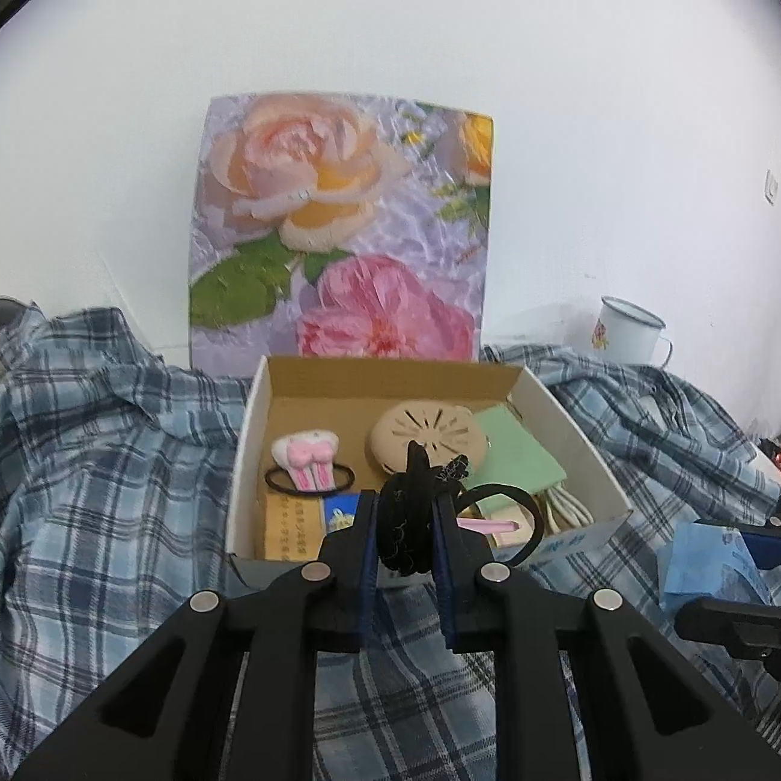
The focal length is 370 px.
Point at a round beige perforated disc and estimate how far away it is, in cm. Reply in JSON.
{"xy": [429, 430], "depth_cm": 26.0}
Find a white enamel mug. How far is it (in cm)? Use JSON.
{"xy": [626, 330], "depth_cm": 43.1}
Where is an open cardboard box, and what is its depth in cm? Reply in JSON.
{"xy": [578, 432], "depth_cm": 26.6}
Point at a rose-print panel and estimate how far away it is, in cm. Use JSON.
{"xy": [343, 240], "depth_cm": 32.0}
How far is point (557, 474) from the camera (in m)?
0.24
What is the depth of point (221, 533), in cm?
19.7
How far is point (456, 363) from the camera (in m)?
0.33
